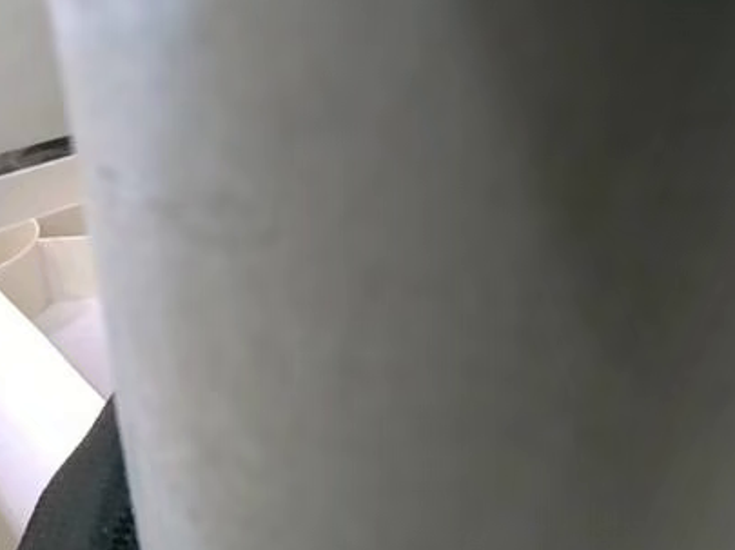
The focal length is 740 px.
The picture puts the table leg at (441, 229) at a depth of 4.5 cm.
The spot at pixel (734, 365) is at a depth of 5.3 cm.
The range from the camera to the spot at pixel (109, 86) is 4.8 cm.
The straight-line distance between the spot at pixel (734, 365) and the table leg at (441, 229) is 2.4 cm.
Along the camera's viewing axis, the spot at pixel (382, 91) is 4.2 cm out.
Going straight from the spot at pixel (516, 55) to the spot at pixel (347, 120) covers 1.0 cm.
